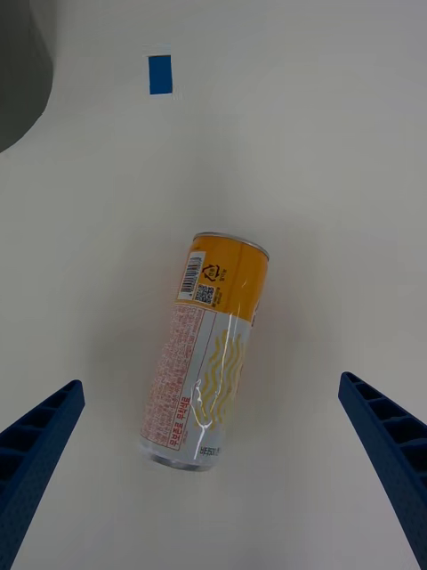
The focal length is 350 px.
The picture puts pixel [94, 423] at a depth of 0.23 meters.
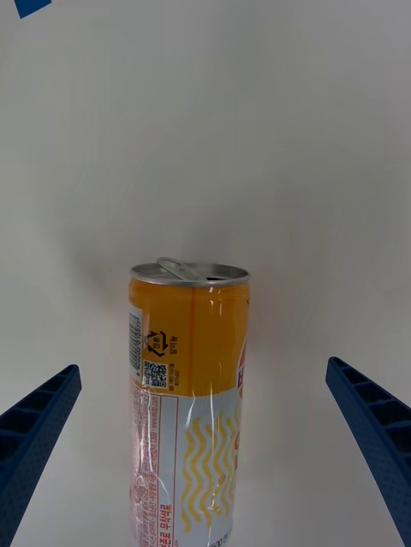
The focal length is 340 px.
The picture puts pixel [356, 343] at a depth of 0.16 meters.
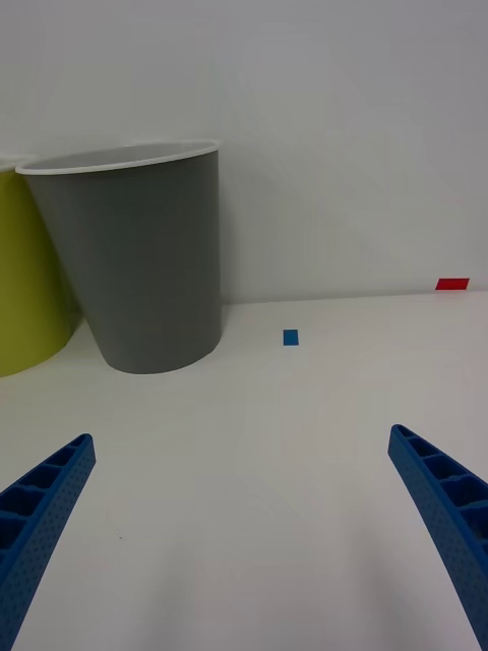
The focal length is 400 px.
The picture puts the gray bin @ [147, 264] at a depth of 0.39 meters.
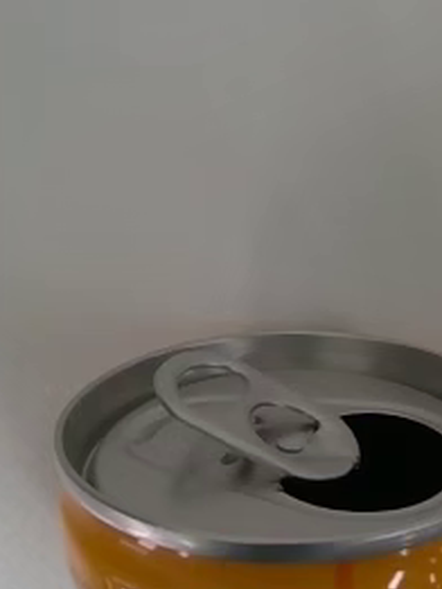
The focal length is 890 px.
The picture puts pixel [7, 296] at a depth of 0.13 meters.
